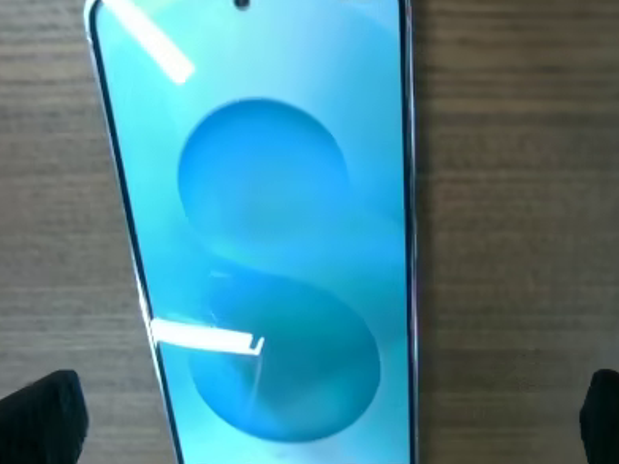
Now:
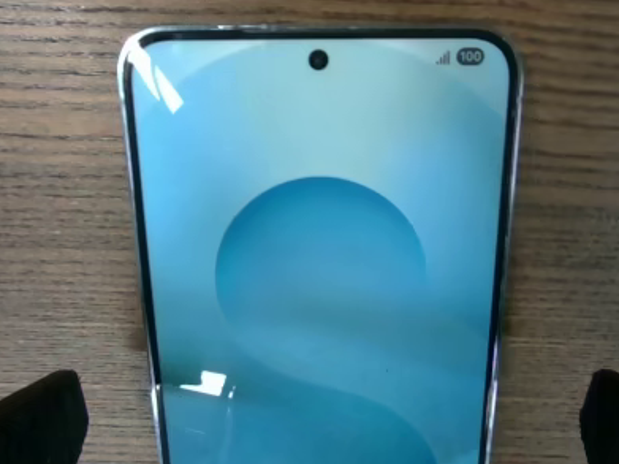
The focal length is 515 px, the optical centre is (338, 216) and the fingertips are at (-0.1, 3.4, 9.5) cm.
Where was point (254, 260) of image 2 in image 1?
[209, 173]
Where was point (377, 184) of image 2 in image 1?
[300, 101]
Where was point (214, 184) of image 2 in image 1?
[170, 109]
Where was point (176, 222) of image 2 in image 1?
[144, 143]
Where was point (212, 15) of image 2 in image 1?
out of view
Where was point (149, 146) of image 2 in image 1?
[115, 81]
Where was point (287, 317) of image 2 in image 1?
[240, 219]
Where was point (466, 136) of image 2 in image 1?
[369, 58]
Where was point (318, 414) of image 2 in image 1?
[274, 302]
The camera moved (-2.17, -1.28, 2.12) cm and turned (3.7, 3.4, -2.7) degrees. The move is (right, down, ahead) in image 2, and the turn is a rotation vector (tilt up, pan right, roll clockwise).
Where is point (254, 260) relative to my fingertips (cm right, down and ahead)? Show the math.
Match in image 1: (209, 173)
Lens distortion: small
With the camera's turn undone = (209, 173) rotated by (-3.7, -3.4, 2.7) degrees = (178, 199)
Disparity in x = 178 - 254 = -76 px
Pixels from centre = 178 - 338 = -160 px
Depth = (focal length * move right - pixels from centre * move ahead) / disparity = (515 * (-2.17) - (-160) * 2.12) / (-76) = (-1117.55 - (-339.2)) / (-76) = -778.35 / (-76) = 10.2 cm
Right of the camera = (x - centre x) * depth / focal length = (254 - 338) * 10.2 / 515 = -1.7 cm
Down from the camera = (y - centre y) * depth / focal length = (260 - 216) * 10.2 / 515 = 0.9 cm
Offset = (right, down, depth) - fingertips = (-1.7, 0.9, 10.2) - (-0.1, 3.4, 9.5) = (-1.6, -2.5, 0.7) cm
Is that point where the fingertips would close? no
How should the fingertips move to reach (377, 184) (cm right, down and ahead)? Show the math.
Match in image 1: (300, 101)
Lens distortion: small
With the camera's turn undone = (300, 101) rotated by (-3.7, -3.4, 2.7) degrees = (274, 133)
Disparity in x = 274 - 377 = -103 px
Pixels from centre = 274 - 338 = -64 px
Depth = (focal length * move right - pixels from centre * move ahead) / disparity = (515 * (-2.17) - (-64) * 2.12) / (-103) = (-1117.55 - (-135.68)) / (-103) = -981.87 / (-103) = 9.5 cm
Right of the camera = (x - centre x) * depth / focal length = (377 - 338) * 9.5 / 515 = 0.7 cm
Down from the camera = (y - centre y) * depth / focal length = (184 - 216) * 9.5 / 515 = -0.6 cm
Offset = (right, down, depth) - fingertips = (0.7, -0.6, 9.5) - (-0.1, 3.4, 9.5) = (0.8, -4.0, 0.0) cm
Is that point where the fingertips would close? no
